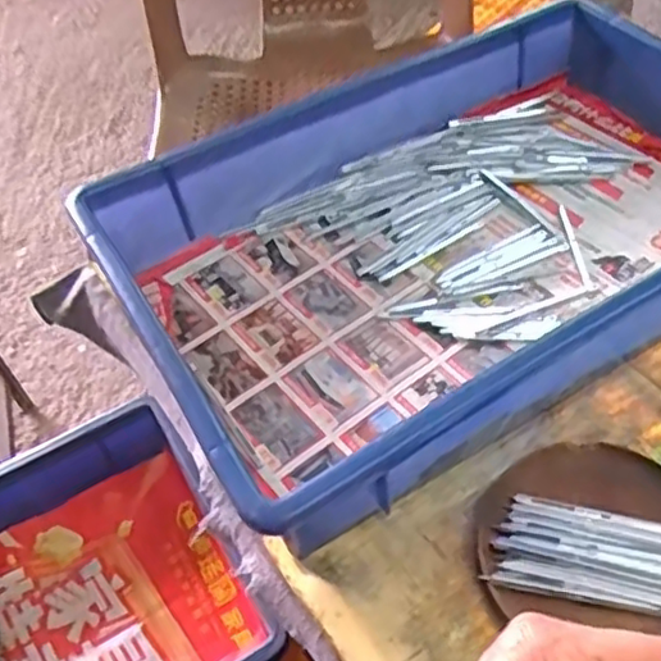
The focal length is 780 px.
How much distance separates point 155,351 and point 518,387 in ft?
0.62

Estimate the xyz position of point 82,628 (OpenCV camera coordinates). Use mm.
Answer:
(-211, 257, 685)

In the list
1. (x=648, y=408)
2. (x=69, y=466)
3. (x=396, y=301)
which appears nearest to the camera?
(x=648, y=408)

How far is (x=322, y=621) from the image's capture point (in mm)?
377

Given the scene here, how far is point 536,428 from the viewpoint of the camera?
0.44 meters

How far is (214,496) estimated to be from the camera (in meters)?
0.45

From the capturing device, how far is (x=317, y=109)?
21.60 inches

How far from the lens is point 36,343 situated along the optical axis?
124.4 centimetres

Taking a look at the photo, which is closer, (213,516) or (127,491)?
(213,516)

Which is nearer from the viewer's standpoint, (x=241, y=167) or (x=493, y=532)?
(x=493, y=532)

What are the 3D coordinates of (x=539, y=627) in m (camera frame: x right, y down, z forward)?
(0.063, 0.090, 0.228)

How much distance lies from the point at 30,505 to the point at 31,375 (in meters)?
0.53

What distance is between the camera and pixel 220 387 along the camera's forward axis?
487mm

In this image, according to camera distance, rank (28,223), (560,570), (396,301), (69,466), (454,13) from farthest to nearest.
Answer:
(28,223)
(454,13)
(69,466)
(396,301)
(560,570)

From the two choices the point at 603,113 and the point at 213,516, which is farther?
the point at 603,113

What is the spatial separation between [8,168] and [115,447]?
0.96 metres

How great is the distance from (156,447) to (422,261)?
37.1cm

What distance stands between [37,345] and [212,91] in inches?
21.40

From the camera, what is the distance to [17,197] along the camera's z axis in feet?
4.85

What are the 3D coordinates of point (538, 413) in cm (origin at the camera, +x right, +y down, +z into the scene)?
(12.3, 4.9, 44.8)

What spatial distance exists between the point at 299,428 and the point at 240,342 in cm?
8.2

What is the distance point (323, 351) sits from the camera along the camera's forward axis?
1.610 ft

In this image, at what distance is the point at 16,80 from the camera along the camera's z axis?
5.501ft
